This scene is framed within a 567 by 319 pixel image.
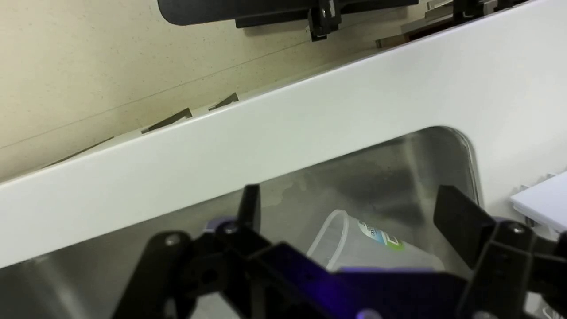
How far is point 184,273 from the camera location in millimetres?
102

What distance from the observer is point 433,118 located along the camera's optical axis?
1.306 feet

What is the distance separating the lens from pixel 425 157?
535mm

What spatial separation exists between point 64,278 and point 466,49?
0.737 meters

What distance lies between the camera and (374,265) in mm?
508

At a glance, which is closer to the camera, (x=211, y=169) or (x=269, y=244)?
(x=269, y=244)

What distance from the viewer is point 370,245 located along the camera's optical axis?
511 millimetres

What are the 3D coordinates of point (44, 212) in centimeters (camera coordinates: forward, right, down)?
(40.4, -30.0, 6.3)

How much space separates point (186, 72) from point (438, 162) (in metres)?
0.701

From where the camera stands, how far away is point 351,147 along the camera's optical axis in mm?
403

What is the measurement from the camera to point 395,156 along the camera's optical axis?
556mm

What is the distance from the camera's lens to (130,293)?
8.5 centimetres

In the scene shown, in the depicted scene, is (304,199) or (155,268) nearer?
(155,268)

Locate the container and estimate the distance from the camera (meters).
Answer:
[377, 250], 0.512 meters

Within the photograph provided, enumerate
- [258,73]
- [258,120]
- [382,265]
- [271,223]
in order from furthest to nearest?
[258,73] → [271,223] → [382,265] → [258,120]

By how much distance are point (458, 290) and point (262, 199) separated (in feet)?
1.624

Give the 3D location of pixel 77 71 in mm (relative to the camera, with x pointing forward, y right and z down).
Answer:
(899, -575, -249)

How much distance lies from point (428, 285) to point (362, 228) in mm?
446
